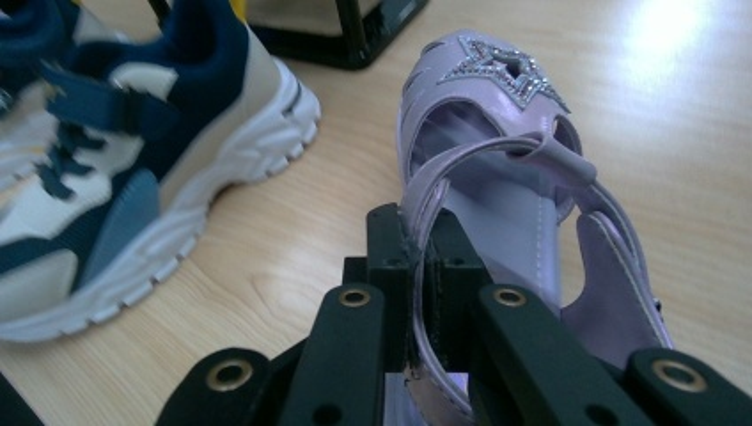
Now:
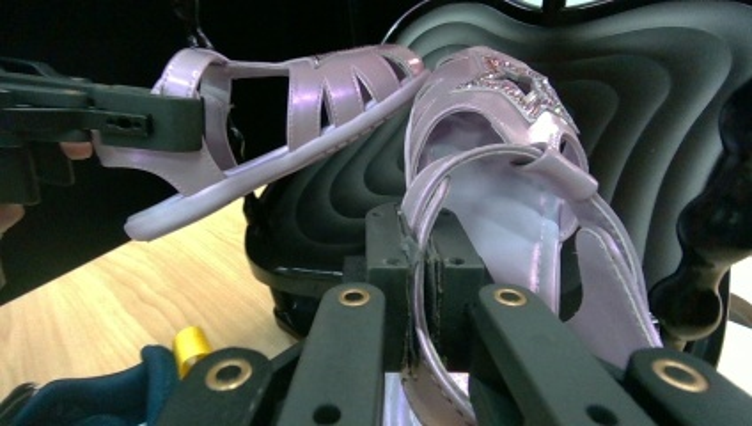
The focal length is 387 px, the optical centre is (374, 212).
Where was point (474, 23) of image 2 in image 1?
out of view
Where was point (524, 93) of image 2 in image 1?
moved
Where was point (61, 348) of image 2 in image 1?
out of view
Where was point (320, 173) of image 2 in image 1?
out of view
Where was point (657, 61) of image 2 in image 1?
out of view
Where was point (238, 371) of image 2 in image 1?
on the gripper
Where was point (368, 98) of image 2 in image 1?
out of view
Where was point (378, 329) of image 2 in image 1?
on the gripper
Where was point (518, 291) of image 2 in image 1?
on the gripper
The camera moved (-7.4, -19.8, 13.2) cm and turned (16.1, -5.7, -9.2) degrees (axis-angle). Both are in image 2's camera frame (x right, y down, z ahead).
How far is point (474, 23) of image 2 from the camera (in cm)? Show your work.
Match in image 1: out of view, so can't triangulate
Depth by eye ≈ 31.6 cm
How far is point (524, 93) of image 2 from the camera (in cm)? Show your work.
Match in image 1: it moved, so can't triangulate
Depth by eye ≈ 12.2 cm
